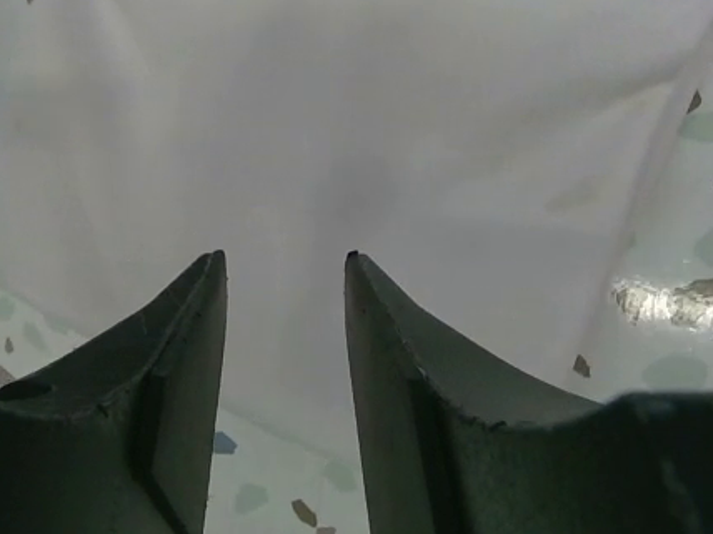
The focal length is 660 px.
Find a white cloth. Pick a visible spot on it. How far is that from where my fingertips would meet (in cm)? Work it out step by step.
Where the fingertips would meet: at (283, 270), depth ≈ 14.9 cm
White cloth: at (285, 69), depth ≈ 24.7 cm
Ahead = object depth - fingertip depth = 24.7 - 14.9 = 9.8 cm
Right of the fingertips ≈ 0.0 cm
Down from the fingertips ≈ -6.4 cm
Total distance = √(ahead² + right² + down²) = √(9.8² + 0.0² + (-6.4)²) = 11.7 cm
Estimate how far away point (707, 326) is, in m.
0.214
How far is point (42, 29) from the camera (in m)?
0.280
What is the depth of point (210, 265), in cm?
13.3
